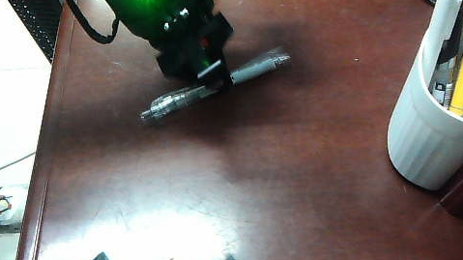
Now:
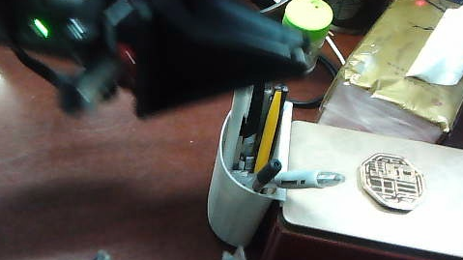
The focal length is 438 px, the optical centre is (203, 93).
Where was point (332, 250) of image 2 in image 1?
out of view
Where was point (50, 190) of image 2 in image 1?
[206, 101]
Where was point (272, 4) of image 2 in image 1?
out of view
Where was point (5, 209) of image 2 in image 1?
[164, 116]
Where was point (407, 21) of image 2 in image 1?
out of view
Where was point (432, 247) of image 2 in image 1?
out of view
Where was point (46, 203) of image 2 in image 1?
[203, 113]
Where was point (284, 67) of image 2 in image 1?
moved
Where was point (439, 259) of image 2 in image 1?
out of view
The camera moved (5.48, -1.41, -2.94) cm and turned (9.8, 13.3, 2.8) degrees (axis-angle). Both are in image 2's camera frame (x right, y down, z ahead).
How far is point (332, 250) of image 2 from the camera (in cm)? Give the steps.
Same point in image 1: out of view, so can't triangulate
Depth by eye ≈ 30.6 cm
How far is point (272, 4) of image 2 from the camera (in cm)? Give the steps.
Same point in image 1: out of view, so can't triangulate
Depth by eye ≈ 57.1 cm
